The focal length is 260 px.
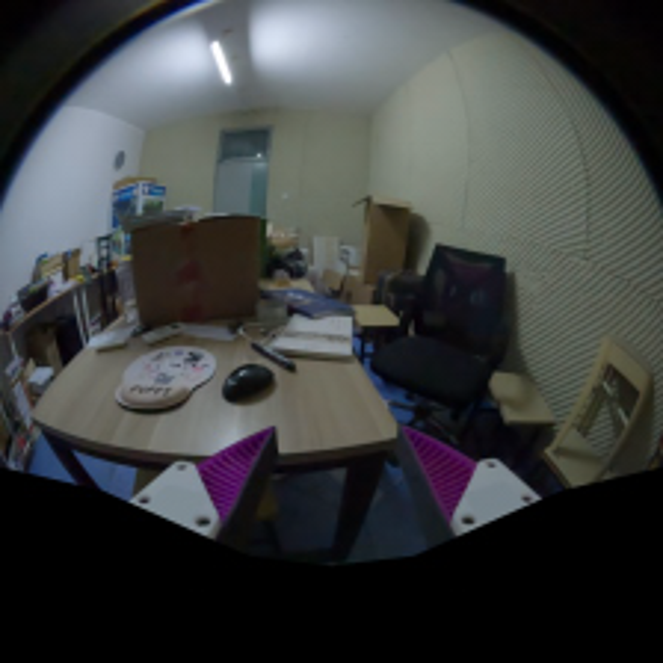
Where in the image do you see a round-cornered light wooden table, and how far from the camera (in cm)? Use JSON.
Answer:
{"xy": [312, 415], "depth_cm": 39.6}

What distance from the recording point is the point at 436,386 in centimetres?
94.5

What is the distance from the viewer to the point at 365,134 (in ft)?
11.08

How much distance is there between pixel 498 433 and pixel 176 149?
5.31m

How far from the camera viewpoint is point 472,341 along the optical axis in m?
1.26

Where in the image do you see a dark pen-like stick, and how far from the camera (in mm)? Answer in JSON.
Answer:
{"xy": [273, 356], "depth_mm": 547}

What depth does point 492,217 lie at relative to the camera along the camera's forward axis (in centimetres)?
126.5

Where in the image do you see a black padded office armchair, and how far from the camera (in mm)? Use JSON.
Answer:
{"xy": [445, 321], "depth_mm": 1360}

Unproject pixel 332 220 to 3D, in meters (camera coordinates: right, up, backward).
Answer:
(0.017, 1.746, -3.846)

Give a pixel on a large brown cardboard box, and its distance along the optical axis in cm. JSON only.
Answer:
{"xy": [196, 267], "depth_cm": 67.7}

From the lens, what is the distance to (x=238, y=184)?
3381 millimetres

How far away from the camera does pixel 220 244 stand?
0.68 metres

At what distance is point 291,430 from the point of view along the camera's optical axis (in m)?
0.36

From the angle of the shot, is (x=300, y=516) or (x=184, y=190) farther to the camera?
(x=184, y=190)

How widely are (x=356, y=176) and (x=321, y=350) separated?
4002mm

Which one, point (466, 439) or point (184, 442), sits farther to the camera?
point (466, 439)

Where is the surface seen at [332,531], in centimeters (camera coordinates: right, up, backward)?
(0.4, -76.5, -76.4)

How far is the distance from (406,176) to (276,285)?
218.3 centimetres

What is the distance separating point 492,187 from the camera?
3.947 ft

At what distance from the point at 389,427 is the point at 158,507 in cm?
36.1

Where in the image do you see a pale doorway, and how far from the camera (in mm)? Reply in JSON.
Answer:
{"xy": [244, 173], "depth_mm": 3329}

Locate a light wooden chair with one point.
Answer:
(602, 409)

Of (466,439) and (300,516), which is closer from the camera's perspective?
(300,516)
